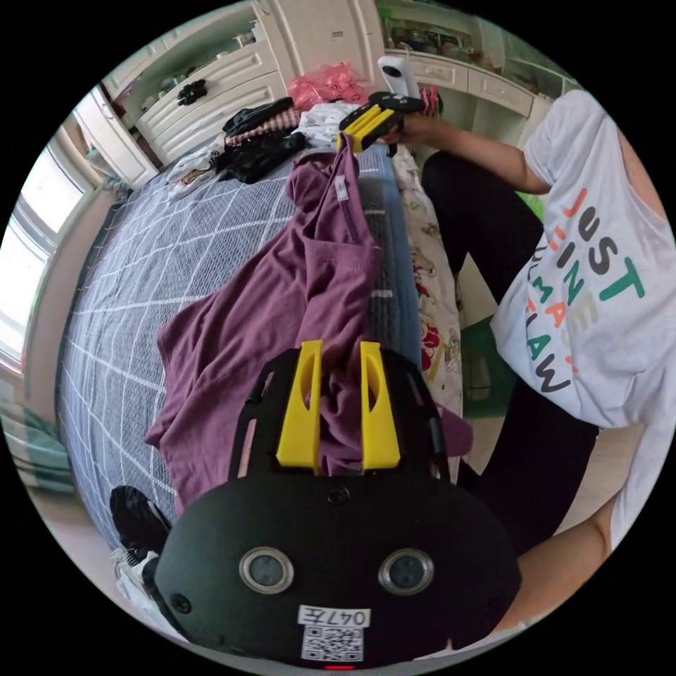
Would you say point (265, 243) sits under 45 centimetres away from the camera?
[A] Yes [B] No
[A]
